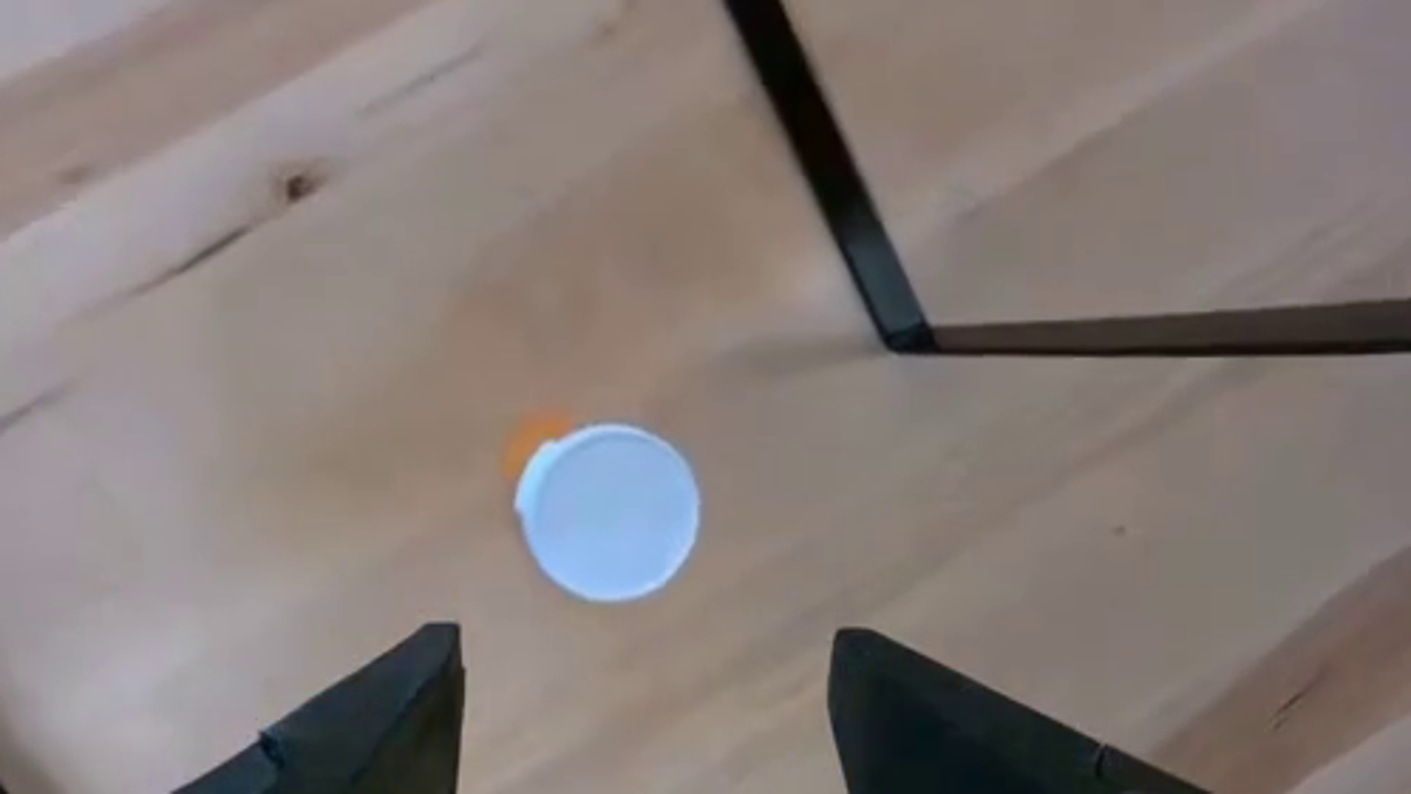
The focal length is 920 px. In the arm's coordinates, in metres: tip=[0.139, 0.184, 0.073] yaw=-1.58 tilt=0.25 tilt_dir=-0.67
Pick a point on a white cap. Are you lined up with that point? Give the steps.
White cap: pixel (610, 491)
Going straight down, the gripper lands at: (567, 544)
Error right in the image ≈ -0.001 m
Error up in the image ≈ 0.018 m
Image right, in the arm's axes = (cos(yaw), sin(yaw)) = (cos(-1.58), sin(-1.58)) = (-0.009, -1.000)
Image up, in the arm's axes = (-sin(yaw), cos(yaw)) = (1.000, -0.009)
Move = error right × image right + error up × image up = -0.001 × (-0.009, -1.000) + 0.018 × (1.000, -0.009) = (0.018, 0.001) m
Goal = tip + move = (0.139, 0.184) + (0.018, 0.001) = (0.157, 0.185) m
Length of the move = √(0.018² + 0.001²) = 0.018 m
Lined up (within 0.02 m)? 0.018 < 0.02, so yes
